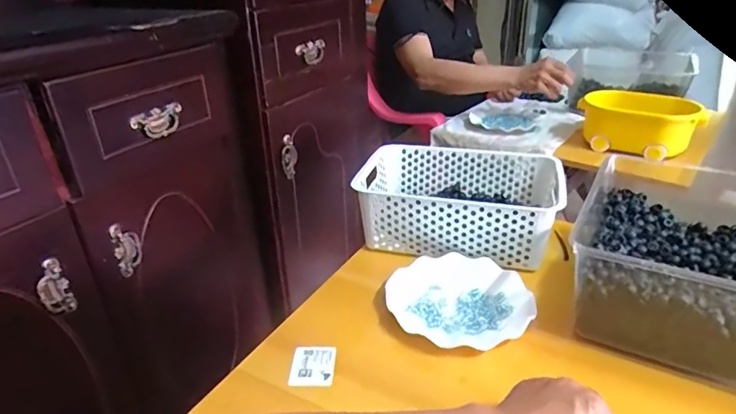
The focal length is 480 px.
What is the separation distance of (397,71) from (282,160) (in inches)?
30.56

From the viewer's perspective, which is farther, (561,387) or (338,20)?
(338,20)

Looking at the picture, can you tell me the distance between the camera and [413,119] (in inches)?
54.31

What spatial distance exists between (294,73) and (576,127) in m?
0.733

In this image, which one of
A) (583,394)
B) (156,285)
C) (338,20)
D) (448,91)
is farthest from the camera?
(448,91)

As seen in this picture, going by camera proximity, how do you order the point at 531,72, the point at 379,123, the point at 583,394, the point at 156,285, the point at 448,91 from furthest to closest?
the point at 379,123, the point at 448,91, the point at 531,72, the point at 156,285, the point at 583,394

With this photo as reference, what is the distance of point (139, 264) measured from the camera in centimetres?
78.5

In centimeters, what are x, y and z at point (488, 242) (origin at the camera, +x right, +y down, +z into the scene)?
(17.5, 5.2, 70.3)

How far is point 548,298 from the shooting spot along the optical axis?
2.302 ft

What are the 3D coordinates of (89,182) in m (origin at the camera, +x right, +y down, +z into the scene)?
(-0.387, -0.035, 0.673)

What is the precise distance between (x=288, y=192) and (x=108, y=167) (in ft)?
1.292

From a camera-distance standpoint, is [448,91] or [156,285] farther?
[448,91]

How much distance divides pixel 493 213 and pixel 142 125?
0.521 meters

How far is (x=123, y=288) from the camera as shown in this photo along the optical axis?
0.763 meters

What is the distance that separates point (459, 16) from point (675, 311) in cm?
130.4

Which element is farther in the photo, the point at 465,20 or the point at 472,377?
the point at 465,20

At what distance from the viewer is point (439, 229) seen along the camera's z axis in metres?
0.714

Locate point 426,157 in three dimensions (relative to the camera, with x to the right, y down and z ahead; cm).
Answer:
(10.4, -8.9, 87.1)

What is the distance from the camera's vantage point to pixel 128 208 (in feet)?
2.416

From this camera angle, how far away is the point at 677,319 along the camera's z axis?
50.3 cm

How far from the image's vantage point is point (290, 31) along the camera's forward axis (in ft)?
2.982

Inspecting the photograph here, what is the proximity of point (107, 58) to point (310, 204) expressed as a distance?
1.781 feet

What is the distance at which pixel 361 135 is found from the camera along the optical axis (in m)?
1.550
